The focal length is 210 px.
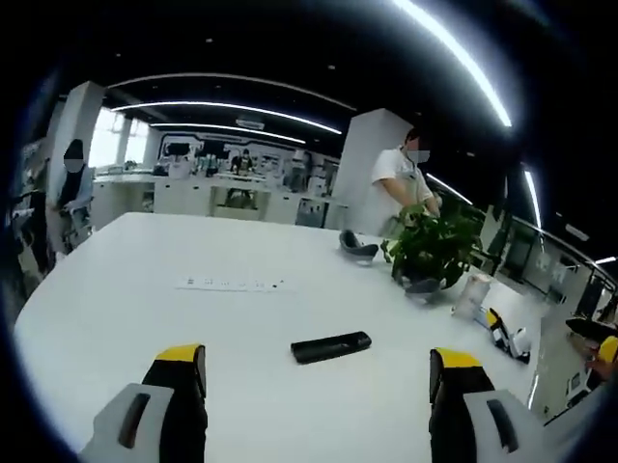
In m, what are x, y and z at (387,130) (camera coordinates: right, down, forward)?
(0.794, -1.329, 2.002)

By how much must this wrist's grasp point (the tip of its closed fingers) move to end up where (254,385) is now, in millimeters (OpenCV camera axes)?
(-86, 141, 97)

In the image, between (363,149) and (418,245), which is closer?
(418,245)

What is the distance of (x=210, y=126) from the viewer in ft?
10.989

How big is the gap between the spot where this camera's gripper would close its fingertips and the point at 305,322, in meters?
0.273

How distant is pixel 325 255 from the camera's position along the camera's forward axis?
2.462ft

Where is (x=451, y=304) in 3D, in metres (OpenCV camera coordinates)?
(0.454, 0.203, 0.574)

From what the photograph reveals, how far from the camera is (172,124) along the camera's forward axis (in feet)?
9.754

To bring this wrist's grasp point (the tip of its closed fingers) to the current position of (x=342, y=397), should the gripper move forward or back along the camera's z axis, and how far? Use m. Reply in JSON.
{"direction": "forward", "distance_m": 0.104}

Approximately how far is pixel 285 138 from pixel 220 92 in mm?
1835

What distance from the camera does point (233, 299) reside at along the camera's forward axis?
15.21 inches

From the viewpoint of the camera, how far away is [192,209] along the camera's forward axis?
2060mm

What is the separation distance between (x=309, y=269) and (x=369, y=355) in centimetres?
33.1

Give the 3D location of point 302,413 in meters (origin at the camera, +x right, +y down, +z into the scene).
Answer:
(-0.021, 0.215, 0.195)

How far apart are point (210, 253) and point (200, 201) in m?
1.965

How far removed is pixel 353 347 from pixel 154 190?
2.658 metres

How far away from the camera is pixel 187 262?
1.522 ft

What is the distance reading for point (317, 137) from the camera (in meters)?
4.008

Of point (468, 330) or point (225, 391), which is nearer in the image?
point (225, 391)

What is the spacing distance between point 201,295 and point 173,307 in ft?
0.233

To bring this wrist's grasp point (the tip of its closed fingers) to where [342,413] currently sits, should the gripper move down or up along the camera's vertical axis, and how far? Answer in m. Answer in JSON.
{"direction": "down", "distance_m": 0.174}

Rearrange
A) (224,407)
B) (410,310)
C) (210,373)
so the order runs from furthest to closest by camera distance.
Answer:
(410,310) → (210,373) → (224,407)

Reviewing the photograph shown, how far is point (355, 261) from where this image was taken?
754 mm

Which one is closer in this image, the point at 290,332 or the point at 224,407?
the point at 224,407

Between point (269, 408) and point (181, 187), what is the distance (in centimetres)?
252.2

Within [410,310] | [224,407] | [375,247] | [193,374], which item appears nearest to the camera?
[193,374]

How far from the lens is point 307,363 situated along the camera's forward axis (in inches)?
11.13
